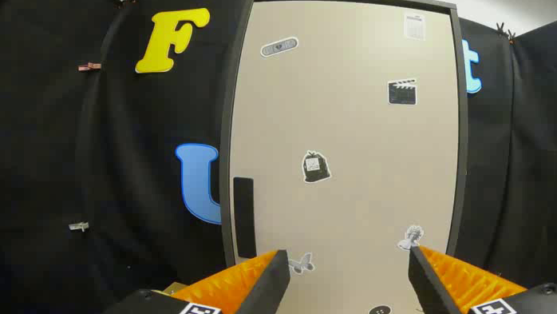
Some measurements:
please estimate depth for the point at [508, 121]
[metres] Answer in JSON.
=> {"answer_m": 0.762}
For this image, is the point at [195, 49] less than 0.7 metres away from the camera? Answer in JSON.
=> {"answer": false}
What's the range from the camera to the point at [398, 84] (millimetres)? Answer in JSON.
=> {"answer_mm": 385}
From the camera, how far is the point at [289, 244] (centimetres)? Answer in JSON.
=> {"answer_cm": 42.5}
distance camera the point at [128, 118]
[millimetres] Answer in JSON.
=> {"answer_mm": 893}
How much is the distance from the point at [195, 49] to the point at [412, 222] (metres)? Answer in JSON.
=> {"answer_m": 0.933}
